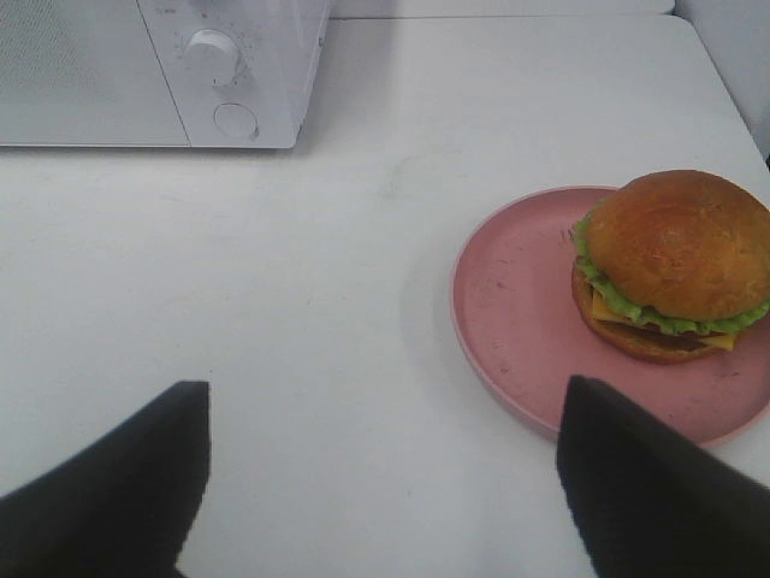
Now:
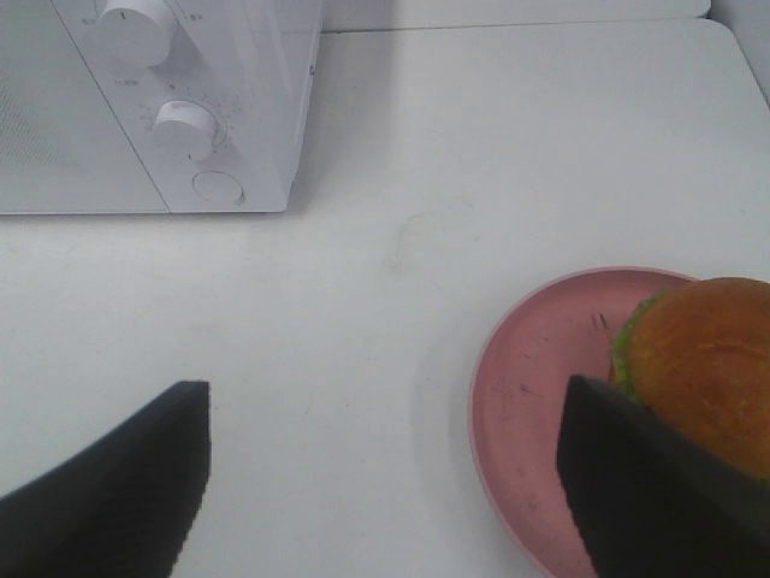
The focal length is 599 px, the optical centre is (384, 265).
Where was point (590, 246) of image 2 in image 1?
[562, 182]
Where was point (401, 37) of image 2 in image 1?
[400, 25]
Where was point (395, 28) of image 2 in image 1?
[395, 17]
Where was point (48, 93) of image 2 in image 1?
[98, 20]
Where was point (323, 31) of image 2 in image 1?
[331, 17]
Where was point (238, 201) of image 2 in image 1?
[252, 136]
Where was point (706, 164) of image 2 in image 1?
[666, 123]
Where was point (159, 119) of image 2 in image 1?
[190, 45]
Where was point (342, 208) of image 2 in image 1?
[343, 151]
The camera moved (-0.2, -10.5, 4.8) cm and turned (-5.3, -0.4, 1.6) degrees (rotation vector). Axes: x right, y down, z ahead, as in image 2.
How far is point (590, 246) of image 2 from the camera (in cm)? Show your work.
In image 1: (562, 182)
Lens distortion: small
With the camera's turn undone = (562, 182) rotated by (5.3, 0.4, -1.6) degrees = (567, 119)
Disparity in y = 119 - 246 = -127 px
Pixels from centre = 119 - 265 = -146 px
Depth = (focal length * move down - pixels from centre * move ahead) / disparity = (599 * (-10.5) - (-146) * 4.8) / (-127) = (-6289.5 - (-700.8)) / (-127) = -5588.7 / (-127) = 44.0 cm
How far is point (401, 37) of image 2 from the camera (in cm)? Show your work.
In image 1: (400, 25)
Lens distortion: small
With the camera's turn undone = (400, 25) rotated by (5.3, 0.4, -1.6) degrees = (397, -42)
Disparity in y = -42 - 37 = -79 px
Pixels from centre = -42 - 265 = -307 px
Depth = (focal length * move down - pixels from centre * move ahead) / disparity = (599 * (-10.5) - (-307) * 4.8) / (-79) = (-6289.5 - (-1473.6)) / (-79) = -4815.9 / (-79) = 61.0 cm
